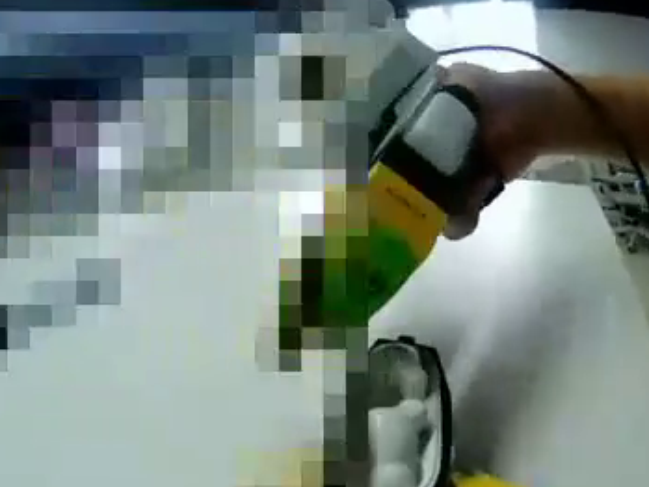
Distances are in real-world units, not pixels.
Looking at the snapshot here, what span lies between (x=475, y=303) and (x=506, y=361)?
69 mm

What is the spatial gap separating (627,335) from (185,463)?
9.58 inches

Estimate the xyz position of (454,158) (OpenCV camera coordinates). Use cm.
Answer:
(4.2, -2.9, 12.3)

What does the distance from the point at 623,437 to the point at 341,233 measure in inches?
5.44

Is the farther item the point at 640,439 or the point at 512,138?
the point at 512,138

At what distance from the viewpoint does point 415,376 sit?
111mm

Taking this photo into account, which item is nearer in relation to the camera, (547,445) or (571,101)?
(547,445)

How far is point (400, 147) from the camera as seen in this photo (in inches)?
4.70

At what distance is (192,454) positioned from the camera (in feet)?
0.457

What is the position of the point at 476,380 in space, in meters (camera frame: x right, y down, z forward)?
(0.071, 0.064, 0.167)

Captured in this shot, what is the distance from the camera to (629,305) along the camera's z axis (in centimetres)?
20.7

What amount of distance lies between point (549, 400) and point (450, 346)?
0.065 m

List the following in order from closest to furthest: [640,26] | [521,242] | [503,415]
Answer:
[503,415], [521,242], [640,26]

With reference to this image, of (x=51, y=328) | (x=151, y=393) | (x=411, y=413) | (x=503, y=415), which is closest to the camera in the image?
(x=411, y=413)

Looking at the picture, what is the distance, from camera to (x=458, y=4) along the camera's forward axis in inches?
152.31

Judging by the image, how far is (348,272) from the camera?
112mm

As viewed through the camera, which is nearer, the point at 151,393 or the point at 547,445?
the point at 547,445

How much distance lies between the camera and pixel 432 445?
93 millimetres

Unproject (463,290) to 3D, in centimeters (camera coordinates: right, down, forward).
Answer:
(9.8, 3.3, 26.5)

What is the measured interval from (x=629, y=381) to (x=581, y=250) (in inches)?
8.60

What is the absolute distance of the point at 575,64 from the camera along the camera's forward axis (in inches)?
132.26

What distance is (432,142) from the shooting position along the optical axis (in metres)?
0.122

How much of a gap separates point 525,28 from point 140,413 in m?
4.847
